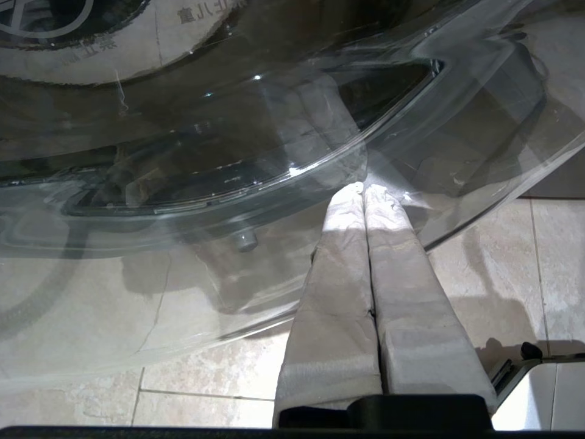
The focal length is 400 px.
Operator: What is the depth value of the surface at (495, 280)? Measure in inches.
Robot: about 26.8 in
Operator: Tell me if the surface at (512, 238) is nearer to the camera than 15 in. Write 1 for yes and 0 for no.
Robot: 0
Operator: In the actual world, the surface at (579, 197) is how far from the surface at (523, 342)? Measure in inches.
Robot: about 12.0 in
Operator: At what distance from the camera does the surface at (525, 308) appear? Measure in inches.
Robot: about 25.9 in
